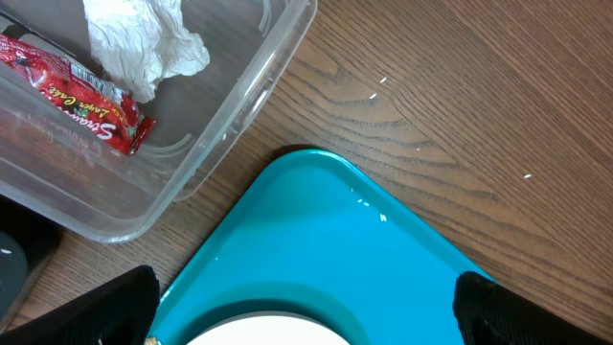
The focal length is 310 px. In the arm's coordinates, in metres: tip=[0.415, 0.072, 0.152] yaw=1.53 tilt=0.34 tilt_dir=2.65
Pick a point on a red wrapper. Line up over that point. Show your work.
Red wrapper: pixel (88, 97)
Where the gripper would land: (276, 187)
Offset right in the image ≈ -0.117 m
Offset up in the image ≈ 0.064 m
Image right, in the arm's axes = (cos(yaw), sin(yaw)) = (cos(1.53), sin(1.53)) = (0.041, 0.999)
Image up, in the arm's axes = (-sin(yaw), cos(yaw)) = (-0.999, 0.041)
Move = offset right × image right + offset up × image up = -0.117 × (0.041, 0.999) + 0.064 × (-0.999, 0.041) = (-0.069, -0.114) m
Goal = tip + move = (0.415, 0.072) + (-0.069, -0.114) = (0.346, -0.042) m
Length of the move = √((-0.069)² + (-0.114)²) = 0.133 m
Lined up before the move (within 0.02 m)? 0.133 ≥ 0.02, so no
